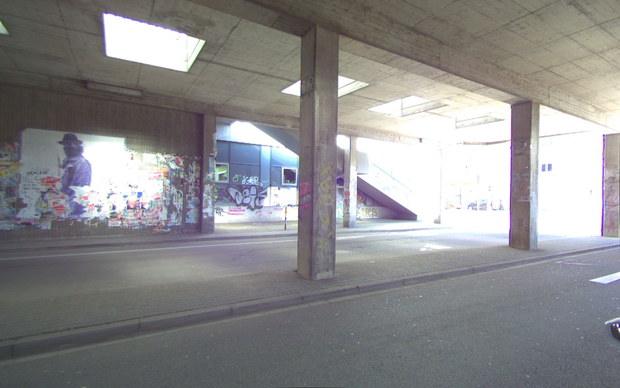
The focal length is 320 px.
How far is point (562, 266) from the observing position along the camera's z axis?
7.06 metres

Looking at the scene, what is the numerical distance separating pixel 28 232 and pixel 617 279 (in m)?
15.0

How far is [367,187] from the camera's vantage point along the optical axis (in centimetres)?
2001

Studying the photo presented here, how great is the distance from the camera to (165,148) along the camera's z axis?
11724 mm

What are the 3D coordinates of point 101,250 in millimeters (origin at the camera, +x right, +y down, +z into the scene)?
(-5448, 1350, 8215)

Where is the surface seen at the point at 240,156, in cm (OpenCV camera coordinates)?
(-378, -204, 1677)

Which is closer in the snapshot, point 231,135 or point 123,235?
point 123,235

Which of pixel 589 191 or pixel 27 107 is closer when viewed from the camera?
pixel 27 107

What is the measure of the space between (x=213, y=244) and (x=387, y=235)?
654cm

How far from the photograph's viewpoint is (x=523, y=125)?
9.05 meters

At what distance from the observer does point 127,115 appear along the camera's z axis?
11.0 metres

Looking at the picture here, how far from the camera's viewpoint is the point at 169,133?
11757 millimetres

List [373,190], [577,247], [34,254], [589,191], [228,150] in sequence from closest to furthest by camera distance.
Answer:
[34,254] < [577,247] < [228,150] < [373,190] < [589,191]

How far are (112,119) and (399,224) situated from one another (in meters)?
13.8

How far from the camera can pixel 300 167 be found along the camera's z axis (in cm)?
549

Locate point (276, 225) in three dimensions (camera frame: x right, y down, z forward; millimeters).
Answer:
(-1697, 1319, 14979)

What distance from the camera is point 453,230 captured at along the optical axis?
15.0 meters

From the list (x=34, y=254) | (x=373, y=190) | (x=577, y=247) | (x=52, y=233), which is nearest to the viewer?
(x=34, y=254)

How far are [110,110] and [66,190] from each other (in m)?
2.89

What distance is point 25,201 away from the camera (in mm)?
9670

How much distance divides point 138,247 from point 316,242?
6.23 metres

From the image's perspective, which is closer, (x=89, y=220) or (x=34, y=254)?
(x=34, y=254)

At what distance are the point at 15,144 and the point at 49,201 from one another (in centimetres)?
186
